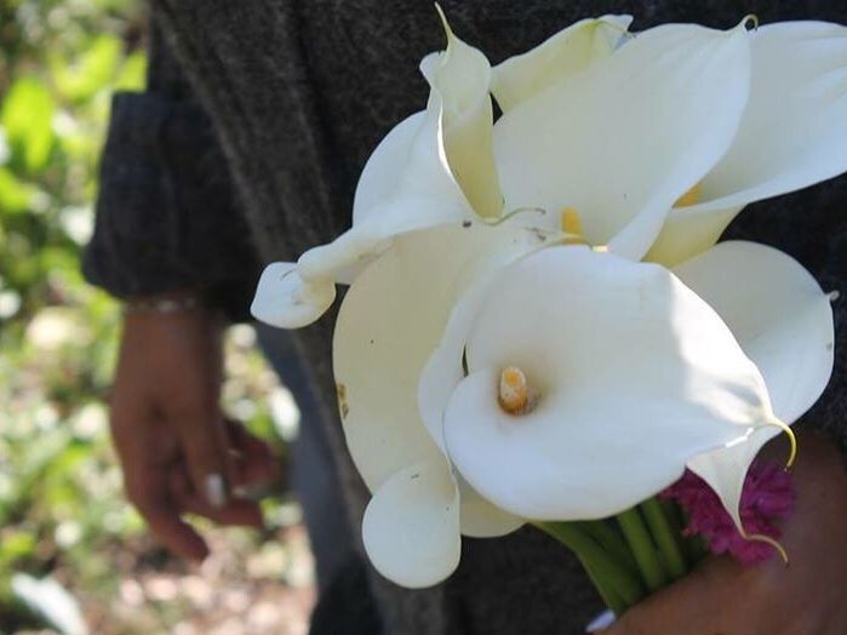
### What's the range from the camera to the silver bracelet at pixel x=162, y=304, in millimeters? Tell me briefly.
Around 1487 millimetres.

### Say the depth of the bouquet of white calla lilies at pixel x=578, y=302. (Unit: millimeters) Tell me briefly.
That's 931 millimetres.

### what depth is the calla lily petal at pixel x=596, y=387 at
(Unit: millimeters) Tell me briefly.
Depth: 926 millimetres.

### What depth would a depth sensor at the camera report for the point at x=155, y=307, in millimeters? Tell me briefly.
Looks like 1488 millimetres.

### I want to know how far the magenta flower at pixel x=754, y=510 is from the camera. (Unit: millimeters) Tell me briefly.
1036 millimetres.

